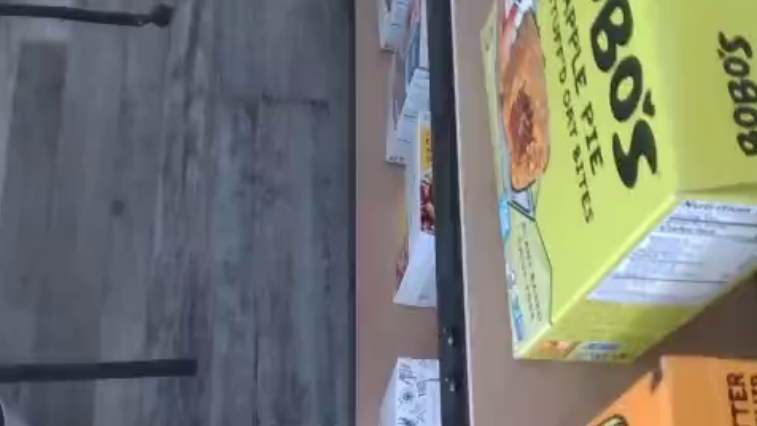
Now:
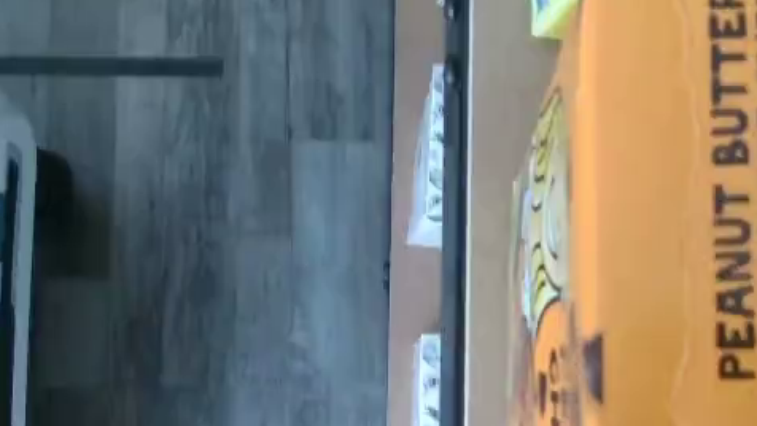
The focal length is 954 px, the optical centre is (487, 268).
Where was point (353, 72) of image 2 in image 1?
[316, 364]
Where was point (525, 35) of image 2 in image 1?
[509, 357]
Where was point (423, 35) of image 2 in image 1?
[381, 330]
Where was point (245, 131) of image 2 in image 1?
[215, 423]
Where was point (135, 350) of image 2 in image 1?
out of view
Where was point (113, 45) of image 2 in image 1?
[95, 351]
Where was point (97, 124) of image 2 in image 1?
[76, 425]
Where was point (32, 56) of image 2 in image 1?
[18, 364]
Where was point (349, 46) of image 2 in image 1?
[312, 341]
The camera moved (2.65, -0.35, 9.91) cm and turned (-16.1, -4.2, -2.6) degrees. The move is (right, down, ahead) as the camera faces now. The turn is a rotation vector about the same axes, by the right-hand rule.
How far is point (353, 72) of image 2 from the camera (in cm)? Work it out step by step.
In image 1: (316, 364)
Lens distortion: small
Corrected for the turn = (316, 364) rotated by (16.1, 4.2, 2.6) degrees = (388, 88)
Shift in x = 388 - 353 = 35 px
Pixels from centre = 388 - 487 = -99 px
Depth = (focal length × move right - pixels from centre × move ahead) / shift = (954 × 2.65 - (-99) × 9.91) / 35 = (2528.1 - (-981.09)) / 35 = 3509.19 / 35 = 100.3 cm
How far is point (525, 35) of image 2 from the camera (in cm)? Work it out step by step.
In image 1: (509, 357)
Lens distortion: small
Corrected for the turn = (509, 357) rotated by (16.1, 4.2, 2.6) degrees = (582, 89)
Shift in x = 582 - 525 = 57 px
Pixels from centre = 582 - 487 = 95 px
Depth = (focal length × move right - pixels from centre × move ahead) / shift = (954 × 2.65 - 95 × 9.91) / 57 = (2528.1 - 941.45) / 57 = 1586.65 / 57 = 27.8 cm
